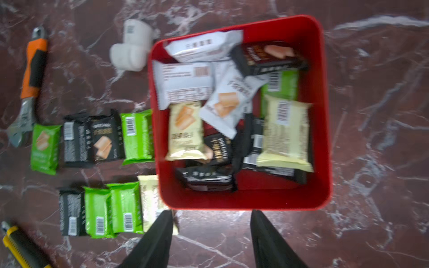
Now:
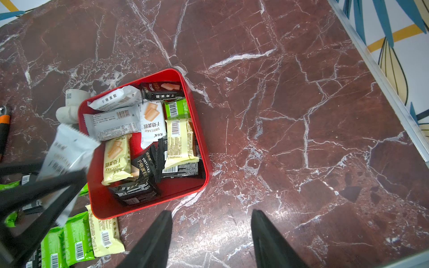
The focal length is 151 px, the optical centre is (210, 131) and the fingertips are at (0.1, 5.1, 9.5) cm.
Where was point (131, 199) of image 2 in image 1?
[198, 186]
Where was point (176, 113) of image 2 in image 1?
[277, 86]
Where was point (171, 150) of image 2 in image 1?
[275, 142]
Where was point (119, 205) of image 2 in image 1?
[179, 187]
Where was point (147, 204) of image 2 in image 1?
[216, 195]
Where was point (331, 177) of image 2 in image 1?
out of view
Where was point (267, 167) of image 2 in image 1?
[386, 190]
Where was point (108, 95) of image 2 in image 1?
[198, 39]
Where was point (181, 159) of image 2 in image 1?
[286, 159]
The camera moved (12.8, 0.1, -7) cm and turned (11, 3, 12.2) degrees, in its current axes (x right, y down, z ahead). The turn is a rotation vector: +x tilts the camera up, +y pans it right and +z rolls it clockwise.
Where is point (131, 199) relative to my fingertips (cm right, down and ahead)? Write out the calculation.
Match in image 1: (198, 186)
Lens distortion: small
With the camera's turn undone = (198, 186) rotated by (-11, -3, -12.2) degrees = (205, 224)
Parallax in x = 205 - 131 = 74 px
Pixels from centre = 205 - 210 = -5 px
Depth = (focal length * move right - pixels from centre * move ahead) / parallax = (151 * 12.8 - (-5) * (-7)) / 74 = (1932.8 - 35) / 74 = 1897.8 / 74 = 25.6 cm
Right of the camera ≈ -13.5 cm
Down from the camera ≈ 10.9 cm
From the fingertips = (right, down, depth) - fingertips = (-13.5, 10.9, 25.6) - (0.1, 5.1, 9.5) = (-13.6, 5.8, 16.1) cm
If I closed now, would that point be between the fingertips? no
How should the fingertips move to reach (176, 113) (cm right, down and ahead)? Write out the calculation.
Match in image 1: (277, 86)
Lens distortion: small
With the camera's turn undone = (277, 86) rotated by (-11, -3, -12.2) degrees = (258, 105)
Parallax in x = 258 - 176 = 82 px
Pixels from centre = 258 - 210 = 48 px
Depth = (focal length * move right - pixels from centre * move ahead) / parallax = (151 * 12.8 - 48 * (-7)) / 82 = (1932.8 - (-336)) / 82 = 2268.8 / 82 = 27.7 cm
Right of the camera = (x - centre x) * depth / focal length = (176 - 210) * 27.7 / 151 = -6.2 cm
Down from the camera = (y - centre y) * depth / focal length = (113 - 131) * 27.7 / 151 = -3.3 cm
From the fingertips = (right, down, depth) - fingertips = (-6.2, -3.3, 27.7) - (0.1, 5.1, 9.5) = (-6.3, -8.4, 18.2) cm
If I closed now, would that point be between the fingertips? no
